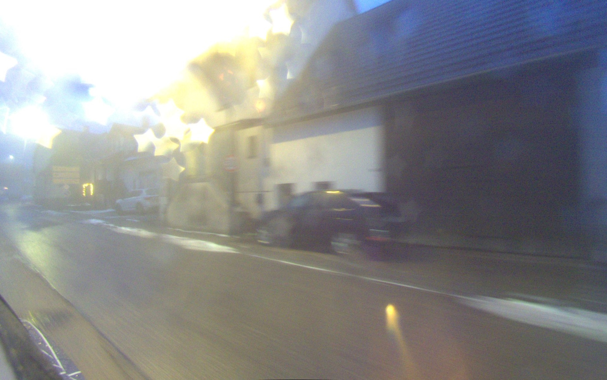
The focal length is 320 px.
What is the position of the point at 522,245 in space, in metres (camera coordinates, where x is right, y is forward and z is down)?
(4.71, 6.64, 1.15)

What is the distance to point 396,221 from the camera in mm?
6851

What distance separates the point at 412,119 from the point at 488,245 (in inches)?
134

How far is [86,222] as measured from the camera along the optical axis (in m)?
16.6

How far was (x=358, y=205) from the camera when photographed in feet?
21.8

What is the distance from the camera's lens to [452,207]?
7500mm

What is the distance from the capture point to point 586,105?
603 centimetres

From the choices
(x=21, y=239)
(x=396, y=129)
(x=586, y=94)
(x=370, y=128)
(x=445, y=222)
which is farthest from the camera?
(x=21, y=239)

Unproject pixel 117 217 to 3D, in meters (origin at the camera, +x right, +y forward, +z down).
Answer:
(-10.19, 17.76, 1.56)

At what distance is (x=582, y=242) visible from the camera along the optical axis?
238 inches

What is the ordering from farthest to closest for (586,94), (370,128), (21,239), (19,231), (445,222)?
(19,231)
(21,239)
(370,128)
(445,222)
(586,94)

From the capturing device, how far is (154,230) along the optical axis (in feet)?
38.7

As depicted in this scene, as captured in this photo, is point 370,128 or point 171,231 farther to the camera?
point 171,231

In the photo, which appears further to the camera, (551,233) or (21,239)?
(21,239)

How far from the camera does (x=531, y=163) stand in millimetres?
6555

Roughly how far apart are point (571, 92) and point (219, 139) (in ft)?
30.8

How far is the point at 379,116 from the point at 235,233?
5823 millimetres

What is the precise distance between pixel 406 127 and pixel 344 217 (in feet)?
10.4

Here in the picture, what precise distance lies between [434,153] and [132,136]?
27535mm

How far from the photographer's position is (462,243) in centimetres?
736

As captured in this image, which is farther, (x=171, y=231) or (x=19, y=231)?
(x=19, y=231)

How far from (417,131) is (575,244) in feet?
12.9

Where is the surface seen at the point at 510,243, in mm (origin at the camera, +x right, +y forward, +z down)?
(4541, 6765, 1147)
